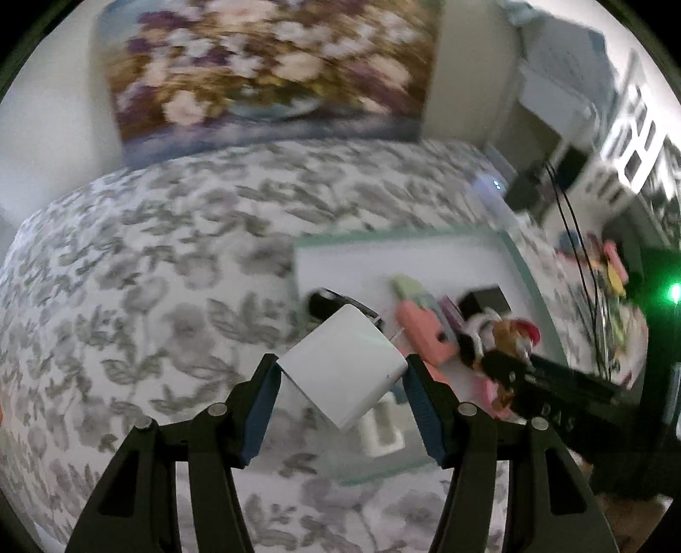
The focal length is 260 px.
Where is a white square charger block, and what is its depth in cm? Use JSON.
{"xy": [344, 365], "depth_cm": 10.4}
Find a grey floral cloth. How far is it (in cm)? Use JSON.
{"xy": [145, 294], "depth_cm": 24.4}
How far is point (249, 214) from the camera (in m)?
0.313
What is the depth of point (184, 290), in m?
0.253
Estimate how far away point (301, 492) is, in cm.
17.2
